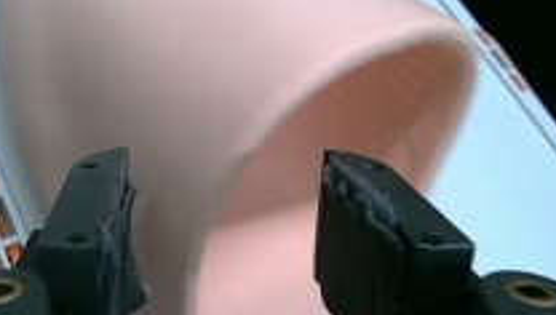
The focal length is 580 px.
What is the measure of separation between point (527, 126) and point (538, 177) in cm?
2.6

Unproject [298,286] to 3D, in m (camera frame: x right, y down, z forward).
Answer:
(0.006, 0.040, 0.181)

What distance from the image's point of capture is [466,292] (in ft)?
0.26

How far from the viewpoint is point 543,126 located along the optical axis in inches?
11.15

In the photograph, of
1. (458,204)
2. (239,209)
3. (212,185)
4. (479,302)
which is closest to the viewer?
(479,302)

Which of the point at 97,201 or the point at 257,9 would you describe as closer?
the point at 97,201

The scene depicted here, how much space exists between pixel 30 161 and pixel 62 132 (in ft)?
0.06

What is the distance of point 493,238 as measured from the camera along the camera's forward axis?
0.23 m

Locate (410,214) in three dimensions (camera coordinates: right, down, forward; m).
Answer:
(0.018, 0.008, 0.086)

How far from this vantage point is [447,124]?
185 mm

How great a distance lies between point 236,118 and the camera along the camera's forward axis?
107 millimetres

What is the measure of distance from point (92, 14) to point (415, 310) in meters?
0.11

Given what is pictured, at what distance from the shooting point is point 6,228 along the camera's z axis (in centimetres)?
14.6

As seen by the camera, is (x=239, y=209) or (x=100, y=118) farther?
(x=239, y=209)

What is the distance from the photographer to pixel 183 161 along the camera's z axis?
110 millimetres

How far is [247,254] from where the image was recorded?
7.04 inches

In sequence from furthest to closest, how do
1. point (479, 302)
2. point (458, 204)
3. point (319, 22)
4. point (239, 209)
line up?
point (458, 204) → point (239, 209) → point (319, 22) → point (479, 302)

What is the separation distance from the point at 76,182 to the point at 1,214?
2.87 inches

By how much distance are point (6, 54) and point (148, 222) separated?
0.08m

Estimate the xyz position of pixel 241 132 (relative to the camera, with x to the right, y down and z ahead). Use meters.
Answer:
(-0.007, -0.004, 0.104)

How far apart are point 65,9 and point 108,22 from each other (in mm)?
16

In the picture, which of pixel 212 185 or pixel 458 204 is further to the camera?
pixel 458 204

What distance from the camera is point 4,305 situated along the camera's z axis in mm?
63
